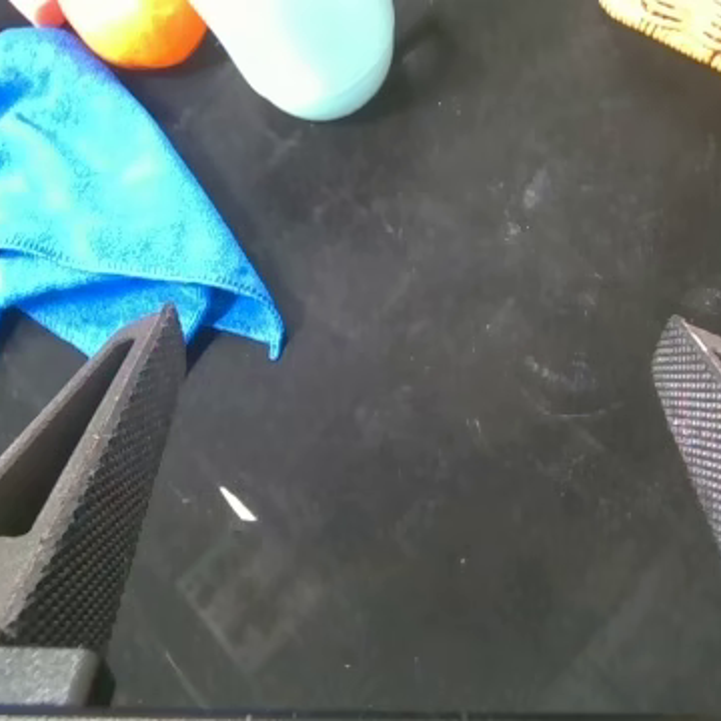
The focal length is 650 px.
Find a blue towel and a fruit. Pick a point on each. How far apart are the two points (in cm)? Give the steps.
Blue towel: pixel (61, 227), depth ~ 29.2 cm
Fruit: pixel (141, 33), depth ~ 30.8 cm
Offset in the image plane ~ 10.1 cm
Depth offset = 30.8 - 29.2 = 1.6 cm
Total distance = sqrt(offset in the image plane**2 + depth offset**2) = sqrt(10.1**2 + 1.6**2) = 10.2 cm
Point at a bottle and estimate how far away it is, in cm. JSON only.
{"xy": [309, 47], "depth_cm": 25.5}
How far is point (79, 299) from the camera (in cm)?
30.7
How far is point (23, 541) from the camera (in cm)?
7.9
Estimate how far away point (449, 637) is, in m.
0.241
